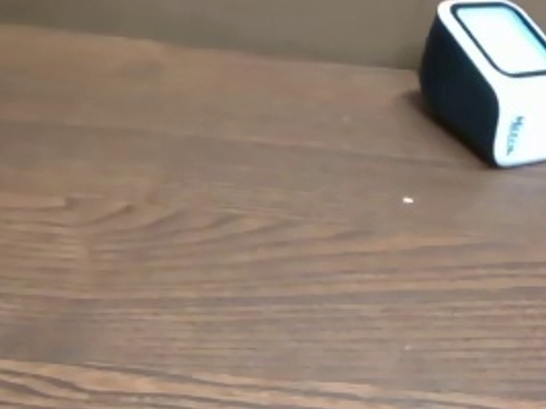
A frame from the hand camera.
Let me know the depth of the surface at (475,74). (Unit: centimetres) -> 48.2
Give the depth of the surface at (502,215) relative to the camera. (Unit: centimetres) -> 44.5
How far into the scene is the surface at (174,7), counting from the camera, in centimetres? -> 60.1
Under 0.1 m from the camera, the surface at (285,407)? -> no
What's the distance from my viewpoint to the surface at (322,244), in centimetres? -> 39.7
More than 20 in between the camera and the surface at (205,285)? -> no
